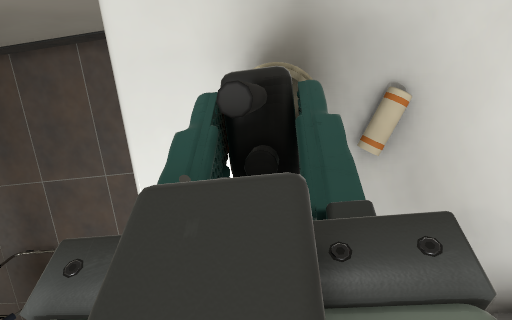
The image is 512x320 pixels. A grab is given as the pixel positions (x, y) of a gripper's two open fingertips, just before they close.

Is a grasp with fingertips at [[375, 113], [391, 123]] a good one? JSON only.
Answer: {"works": false, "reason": "too_narrow"}

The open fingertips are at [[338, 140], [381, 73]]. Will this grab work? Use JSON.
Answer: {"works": false, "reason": "misses"}

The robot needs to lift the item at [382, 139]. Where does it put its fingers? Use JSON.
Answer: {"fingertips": [[361, 111], [401, 130]]}

